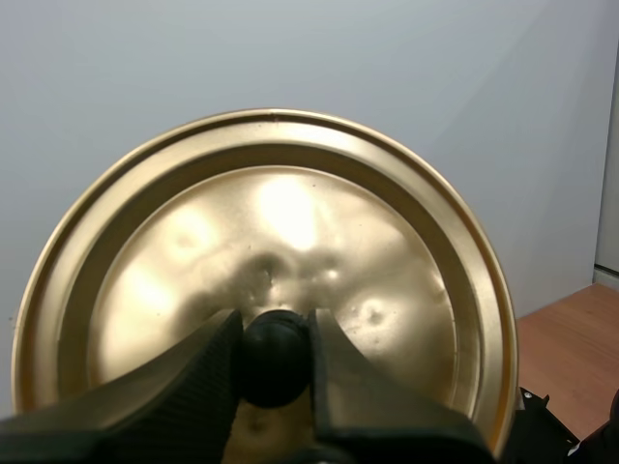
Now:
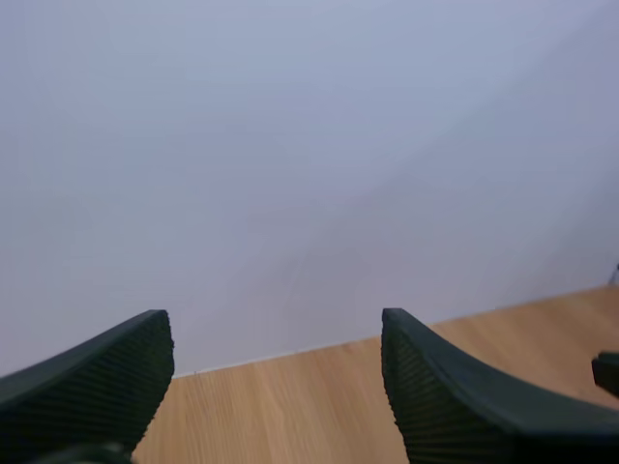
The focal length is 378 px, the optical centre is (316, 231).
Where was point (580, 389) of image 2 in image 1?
[572, 386]
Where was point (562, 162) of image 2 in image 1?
[498, 194]
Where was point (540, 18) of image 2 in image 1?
[434, 100]
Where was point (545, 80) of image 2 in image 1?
[457, 139]
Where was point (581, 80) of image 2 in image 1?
[487, 131]
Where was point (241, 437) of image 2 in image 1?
out of view
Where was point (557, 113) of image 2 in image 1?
[477, 159]
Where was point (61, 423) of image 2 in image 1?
on the gripper
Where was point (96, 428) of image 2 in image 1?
on the gripper
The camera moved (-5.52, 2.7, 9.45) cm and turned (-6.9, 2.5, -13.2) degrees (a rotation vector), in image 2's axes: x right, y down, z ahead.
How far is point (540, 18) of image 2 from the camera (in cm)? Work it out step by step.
Match in image 1: (434, 100)
Lens distortion: small
With the camera's turn undone = (434, 100) rotated by (6.9, -2.5, 13.2) degrees = (454, 80)
Parallax in x = 454 - 540 = -86 px
Pixels from centre = 454 - 316 = 138 px
Depth = (focal length * move right - pixels from centre * move ahead) / parallax = (378 * (-5.52) - 138 * 9.45) / (-86) = (-2086.56 - 1304.1) / (-86) = -3390.66 / (-86) = 39.4 cm
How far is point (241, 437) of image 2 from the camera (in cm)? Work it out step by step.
Match in image 1: out of view, so can't triangulate
Depth: about 42.3 cm
